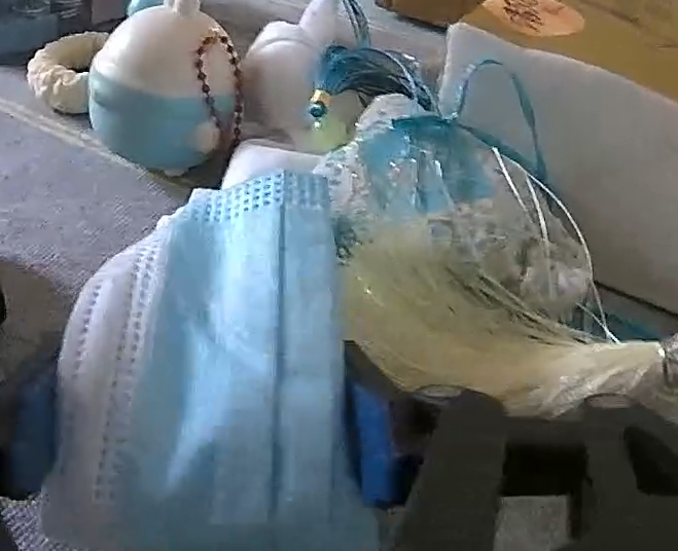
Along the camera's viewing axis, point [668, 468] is 0.08 meters out.
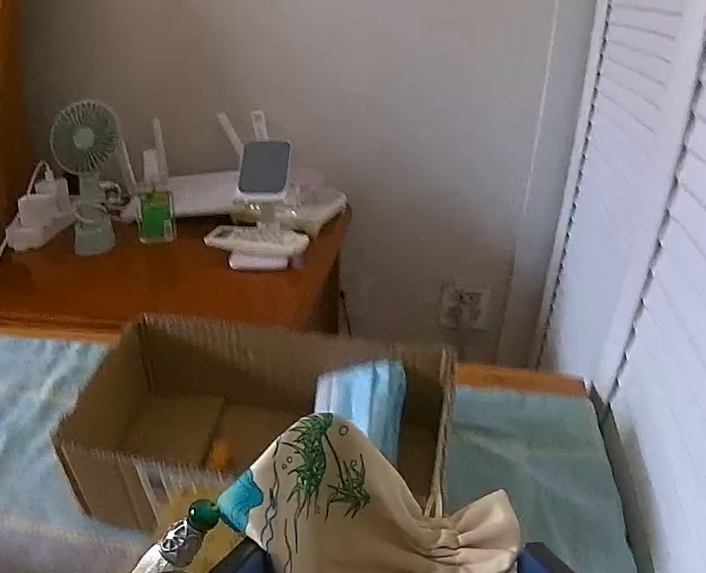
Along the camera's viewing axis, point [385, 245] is 1.05 meters out.
